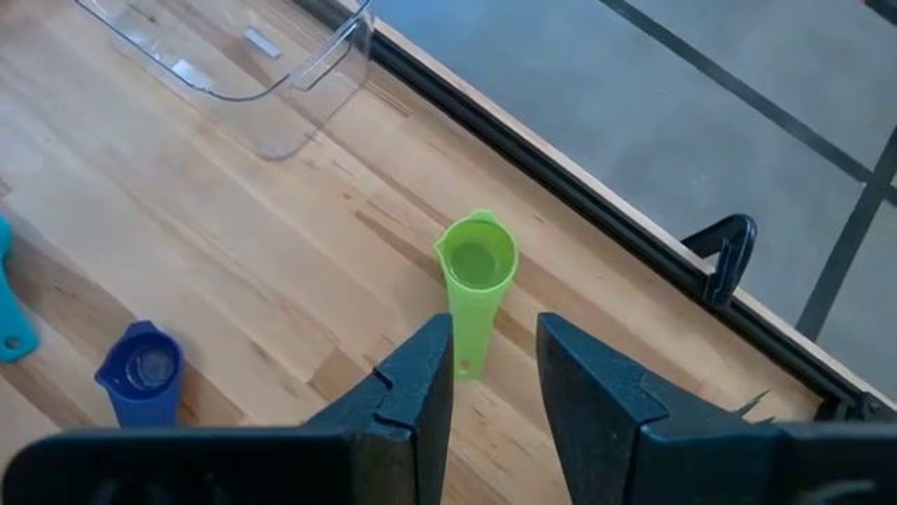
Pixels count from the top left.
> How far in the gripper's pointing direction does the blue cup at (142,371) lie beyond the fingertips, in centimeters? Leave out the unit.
20
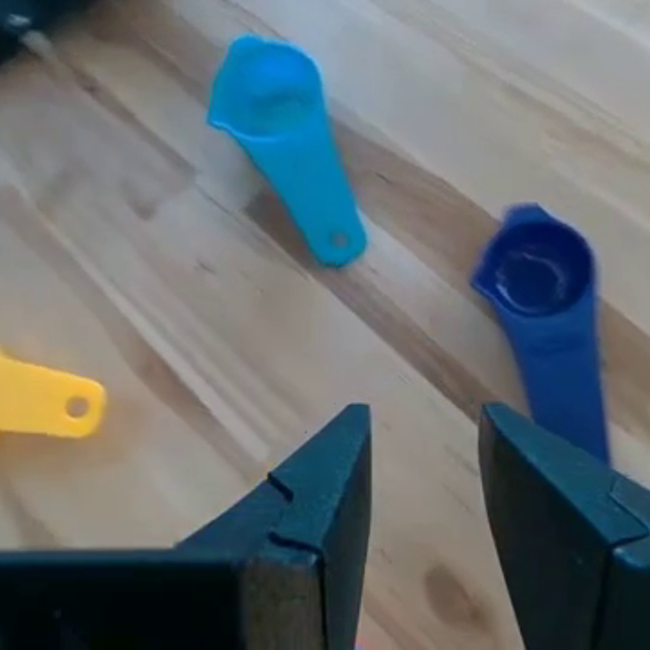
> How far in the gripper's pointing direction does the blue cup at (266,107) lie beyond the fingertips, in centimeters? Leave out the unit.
27
